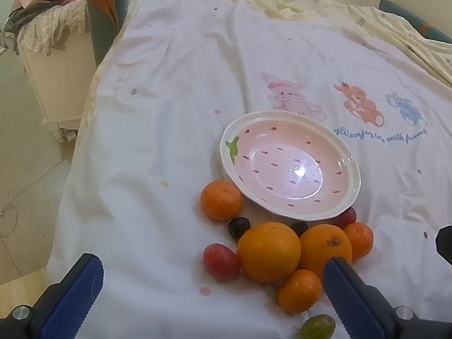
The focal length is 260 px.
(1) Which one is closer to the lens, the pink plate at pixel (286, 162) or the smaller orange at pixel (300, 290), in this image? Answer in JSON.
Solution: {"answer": "smaller orange"}
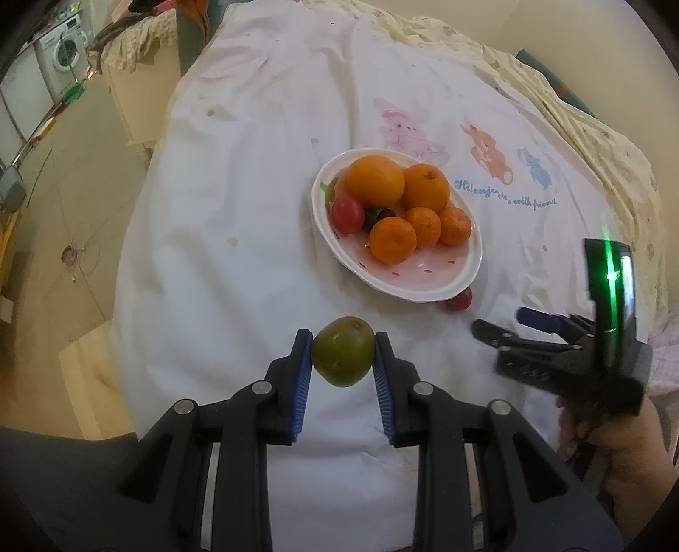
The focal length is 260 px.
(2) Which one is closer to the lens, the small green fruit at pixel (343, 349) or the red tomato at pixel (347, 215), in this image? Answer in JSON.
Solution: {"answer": "small green fruit"}
